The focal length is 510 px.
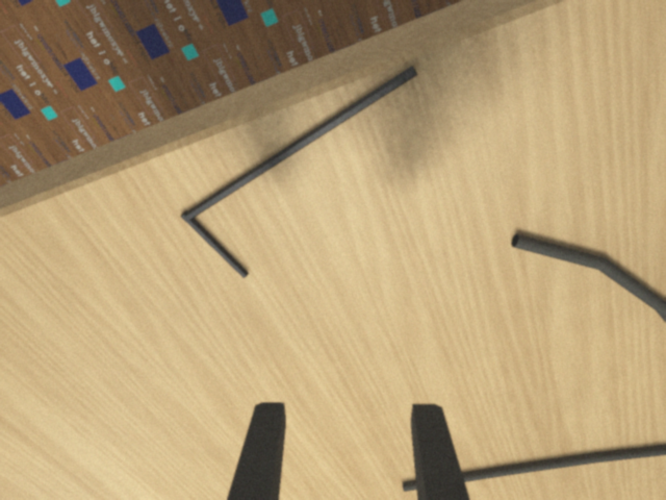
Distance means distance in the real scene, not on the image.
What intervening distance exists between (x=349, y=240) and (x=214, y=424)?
123mm

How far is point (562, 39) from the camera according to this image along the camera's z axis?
5.23 inches

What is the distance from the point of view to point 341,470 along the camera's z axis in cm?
26.0

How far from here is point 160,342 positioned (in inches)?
8.08

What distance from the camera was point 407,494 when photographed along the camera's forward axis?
10.74 inches

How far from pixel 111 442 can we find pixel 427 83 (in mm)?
221

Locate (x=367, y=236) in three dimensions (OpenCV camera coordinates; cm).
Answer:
(1.2, -0.4, 17.2)

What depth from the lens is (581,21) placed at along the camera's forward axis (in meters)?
0.130

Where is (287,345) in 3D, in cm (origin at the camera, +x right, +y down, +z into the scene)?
(-1.8, 3.8, 20.5)

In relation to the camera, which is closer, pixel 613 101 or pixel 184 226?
pixel 613 101

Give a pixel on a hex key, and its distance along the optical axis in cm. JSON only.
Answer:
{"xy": [283, 156], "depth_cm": 15.2}

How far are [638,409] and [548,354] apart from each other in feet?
0.194

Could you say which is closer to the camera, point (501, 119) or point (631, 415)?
point (501, 119)

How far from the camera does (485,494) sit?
10.67 inches

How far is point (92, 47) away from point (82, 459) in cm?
90.5

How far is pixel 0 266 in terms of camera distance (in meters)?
0.183

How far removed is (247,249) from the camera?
0.176m

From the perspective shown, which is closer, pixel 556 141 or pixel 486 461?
pixel 556 141
